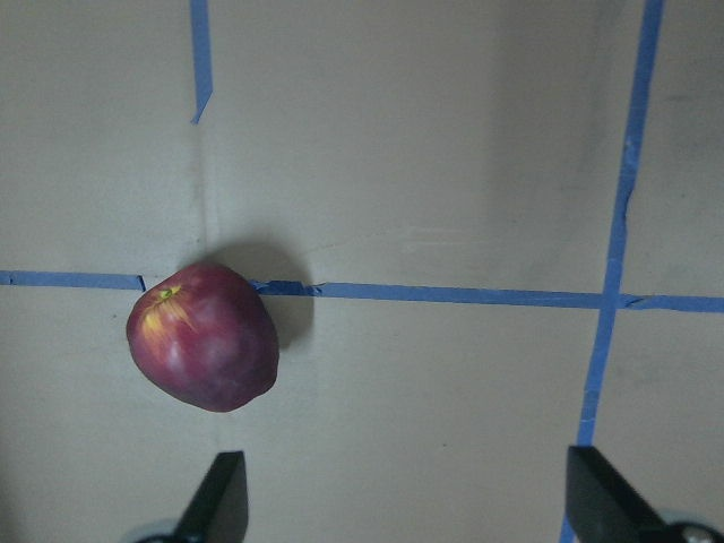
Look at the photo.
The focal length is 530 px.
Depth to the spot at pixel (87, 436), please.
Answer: 37.4 cm
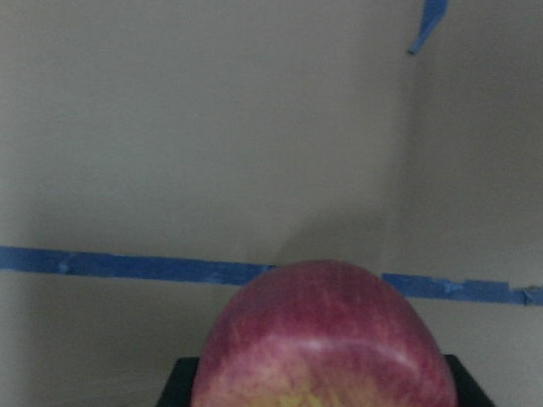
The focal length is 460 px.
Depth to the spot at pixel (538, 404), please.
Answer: 21.2 cm
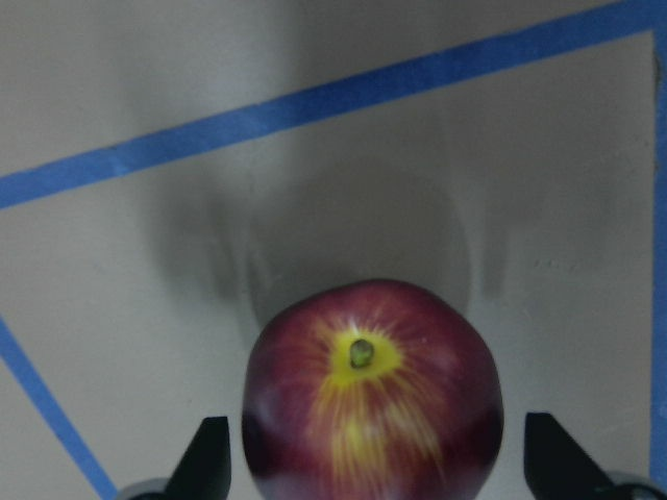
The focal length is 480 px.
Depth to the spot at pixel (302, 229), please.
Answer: 15.9 cm
